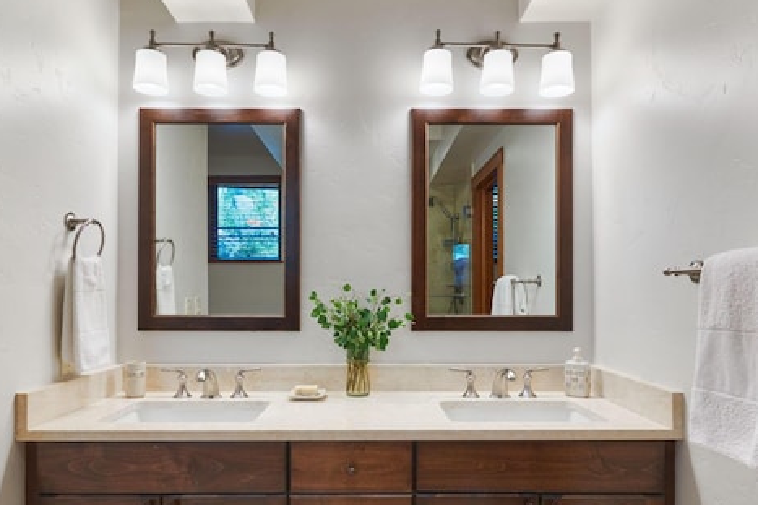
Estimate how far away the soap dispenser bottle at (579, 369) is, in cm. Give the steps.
Edges: (576, 347), (578, 397)
Real size ~ 18.3 cm
Size in pixels = sqrt((578 - 576)**2 + (397 - 347)**2) = 50 px
Focal length ~ 550 px
Depth = focal length * real size / size in pixels = 550 * 18.3 / 50 = 201.3 cm
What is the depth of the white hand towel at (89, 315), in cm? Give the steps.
Edges: (86, 256), (86, 374)
Real size ~ 36.8 cm
Size in pixels = 374 - 256 = 118 px
Depth = focal length * real size / size in pixels = 550 * 36.8 / 118 = 171.5 cm
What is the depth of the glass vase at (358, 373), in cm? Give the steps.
Edges: (360, 354), (360, 397)
Real size ~ 15.8 cm
Size in pixels = 397 - 354 = 43 px
Depth = focal length * real size / size in pixels = 550 * 15.8 / 43 = 202.1 cm
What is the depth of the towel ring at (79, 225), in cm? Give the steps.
Edges: (65, 213), (100, 256)
Real size ~ 17.5 cm
Size in pixels = sqrt((100 - 65)**2 + (256 - 213)**2) = 55 px
Depth = focal length * real size / size in pixels = 550 * 17.5 / 55 = 175.0 cm
